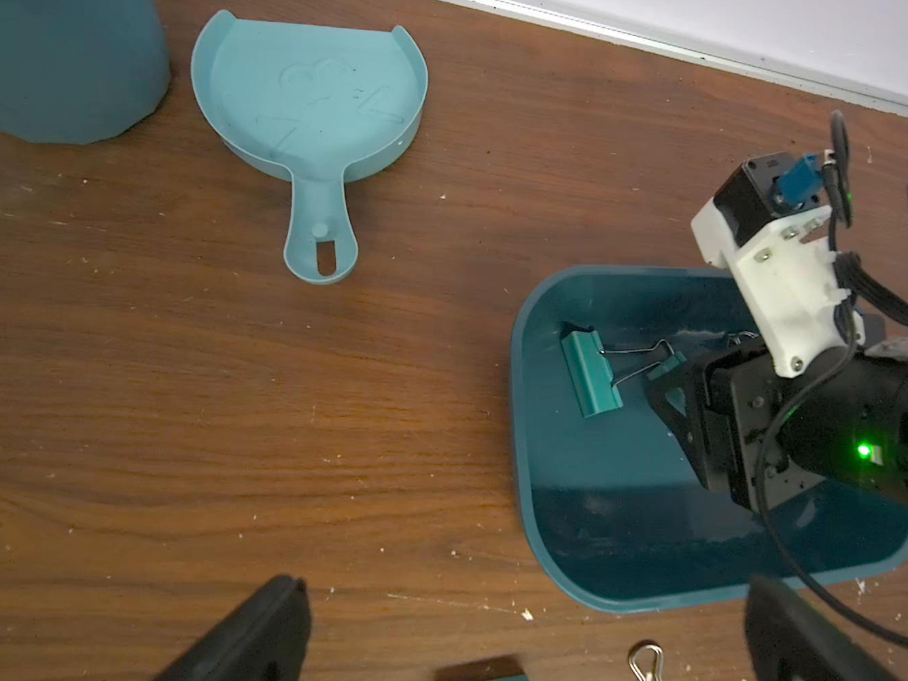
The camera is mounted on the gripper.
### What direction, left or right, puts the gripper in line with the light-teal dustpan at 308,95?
left

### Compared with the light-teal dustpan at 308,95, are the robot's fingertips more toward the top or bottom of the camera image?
bottom

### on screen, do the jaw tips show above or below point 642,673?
above

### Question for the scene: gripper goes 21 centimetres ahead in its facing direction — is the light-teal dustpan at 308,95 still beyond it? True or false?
true

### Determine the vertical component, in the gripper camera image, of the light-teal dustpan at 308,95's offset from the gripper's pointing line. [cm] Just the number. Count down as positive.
-7.5

